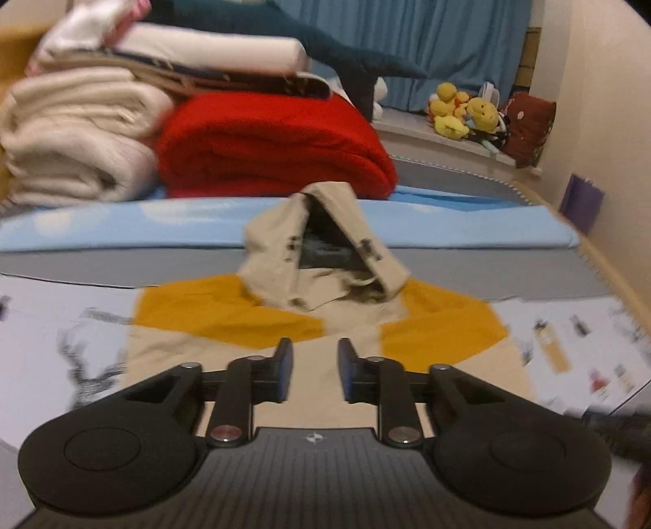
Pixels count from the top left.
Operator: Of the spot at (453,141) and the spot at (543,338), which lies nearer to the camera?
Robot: The spot at (543,338)
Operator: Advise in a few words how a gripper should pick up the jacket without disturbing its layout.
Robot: Pinch the fabric gently, lift slowly.
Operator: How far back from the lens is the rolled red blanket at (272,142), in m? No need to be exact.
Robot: 0.58 metres
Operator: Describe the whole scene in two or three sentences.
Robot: A beige and mustard-yellow hooded jacket is laid out on a bed, with a black two-fingered gripper in the foreground. Behind it are a light blue cloth and a pile of folded bedding, including a bright red blanket. Plush toys sit on a ledge in front of a blue curtain at the back.
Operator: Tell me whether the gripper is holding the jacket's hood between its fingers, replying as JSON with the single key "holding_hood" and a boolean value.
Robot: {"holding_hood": false}
